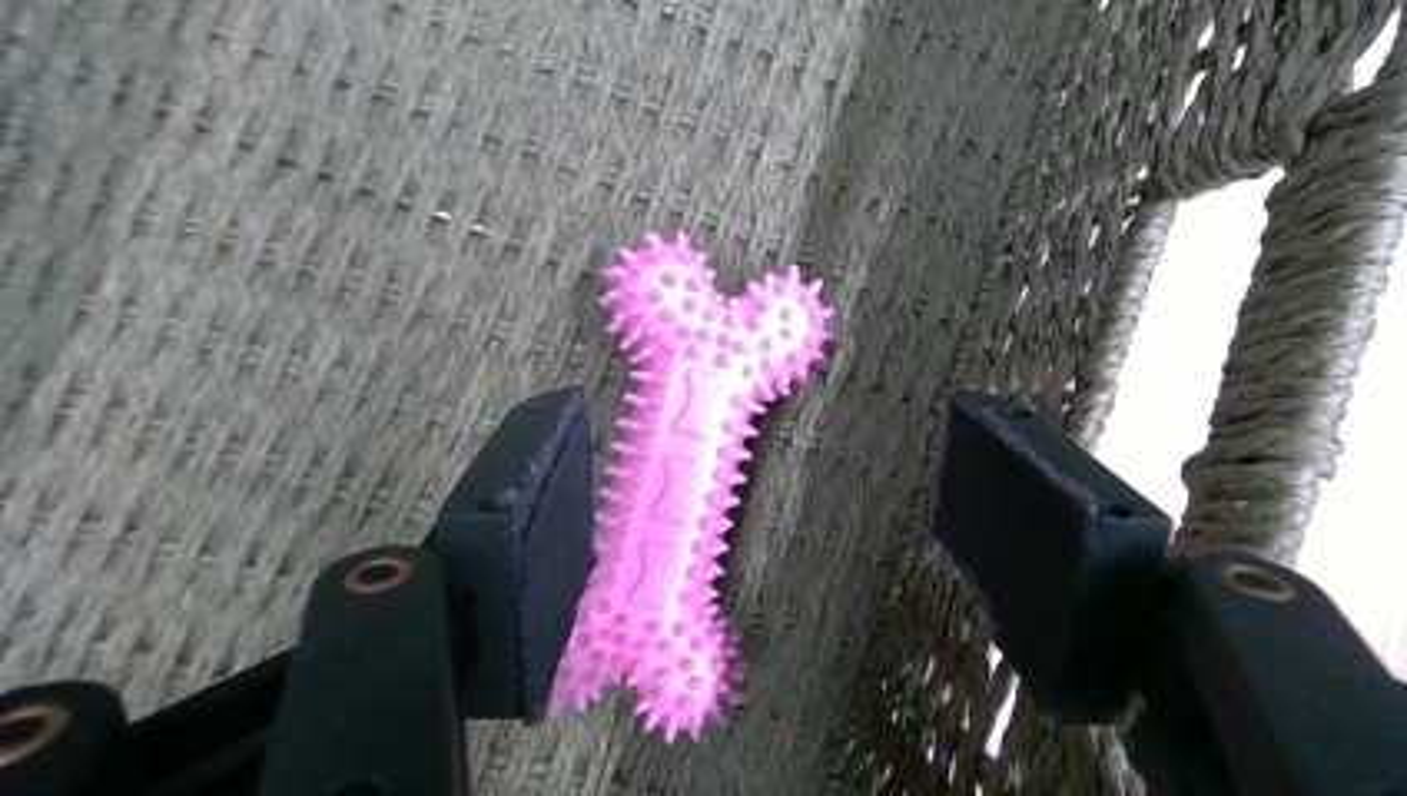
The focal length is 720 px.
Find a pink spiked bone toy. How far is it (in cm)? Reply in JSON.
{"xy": [721, 353], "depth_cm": 17.0}
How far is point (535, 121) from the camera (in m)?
0.194
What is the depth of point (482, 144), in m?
0.192
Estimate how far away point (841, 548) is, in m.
0.199
